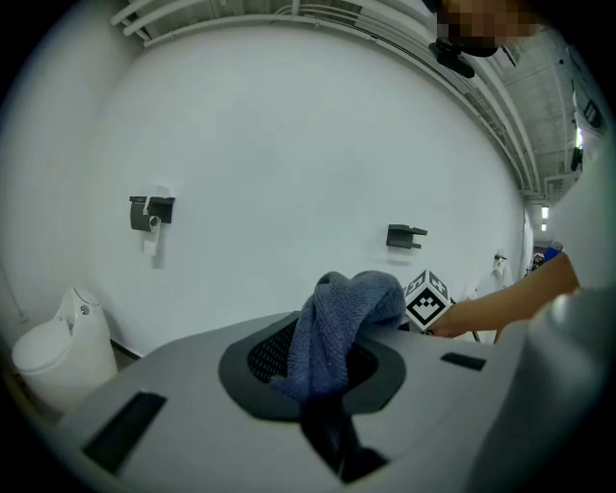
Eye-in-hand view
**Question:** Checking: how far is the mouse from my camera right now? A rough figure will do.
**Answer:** I can't see the mouse here.

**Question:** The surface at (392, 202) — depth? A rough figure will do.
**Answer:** 0.61 m.

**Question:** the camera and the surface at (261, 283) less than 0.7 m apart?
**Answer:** Yes.

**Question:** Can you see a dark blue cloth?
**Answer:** Yes.

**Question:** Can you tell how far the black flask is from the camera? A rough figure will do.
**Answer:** I don't see a black flask.

